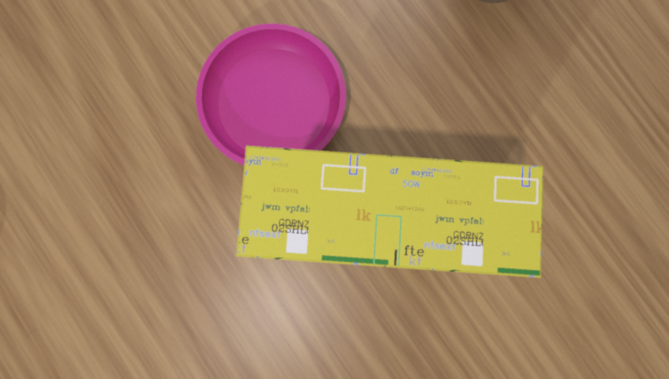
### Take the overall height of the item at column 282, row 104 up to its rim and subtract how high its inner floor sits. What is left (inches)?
0.6 in

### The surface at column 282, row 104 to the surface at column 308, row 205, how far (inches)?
6.6 in

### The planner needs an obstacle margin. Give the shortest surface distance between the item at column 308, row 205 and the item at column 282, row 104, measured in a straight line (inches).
0.4 in

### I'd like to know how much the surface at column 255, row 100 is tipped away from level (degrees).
0 degrees

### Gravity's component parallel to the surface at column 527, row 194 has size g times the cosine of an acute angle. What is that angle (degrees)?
90 degrees

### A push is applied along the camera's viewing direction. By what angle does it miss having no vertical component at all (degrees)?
84 degrees

